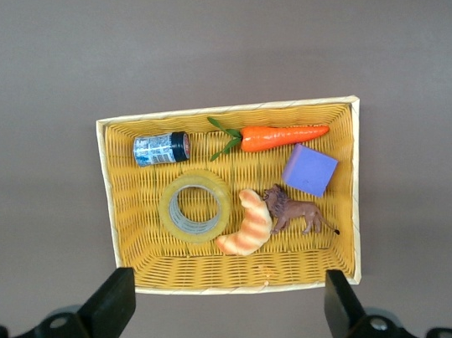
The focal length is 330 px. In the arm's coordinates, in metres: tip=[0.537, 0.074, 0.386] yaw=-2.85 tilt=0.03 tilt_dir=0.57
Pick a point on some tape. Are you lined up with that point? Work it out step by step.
Tape: at (189, 231)
Spot straight below the gripper: (251, 166)
Error right in the image ~ -0.100 m
Error up in the image ~ -0.097 m
Image right, in the arm's axes = (cos(yaw), sin(yaw)) = (cos(-2.85), sin(-2.85)) = (-0.958, -0.287)
Image up, in the arm's axes = (-sin(yaw), cos(yaw)) = (0.287, -0.958)
Move = error right * image right + error up * image up = -0.100 * (-0.958, -0.287) + (-0.097) * (0.287, -0.958) = (0.068, 0.122) m
Target = tip + move = (0.537, 0.074) + (0.068, 0.122) = (0.605, 0.196) m
Length of the move = sqrt(0.068**2 + 0.122**2) = 0.140 m
Lined up (within 0.02 m)? 0.140 >= 0.02, so no
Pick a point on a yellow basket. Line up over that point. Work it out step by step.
Yellow basket: at (169, 266)
Spot straight below the gripper: (251, 166)
Error right in the image ~ -0.142 m
Error up in the image ~ -0.168 m
Image right, in the arm's axes = (cos(yaw), sin(yaw)) = (cos(-2.85), sin(-2.85)) = (-0.958, -0.287)
Image up, in the arm's axes = (-sin(yaw), cos(yaw)) = (0.287, -0.958)
Move = error right * image right + error up * image up = -0.142 * (-0.958, -0.287) + (-0.168) * (0.287, -0.958) = (0.088, 0.202) m
Target = tip + move = (0.537, 0.074) + (0.088, 0.202) = (0.625, 0.276) m
Length of the move = sqrt(0.088**2 + 0.202**2) = 0.220 m
Lined up to begin with (within 0.02 m)? 0.220 >= 0.02, so no
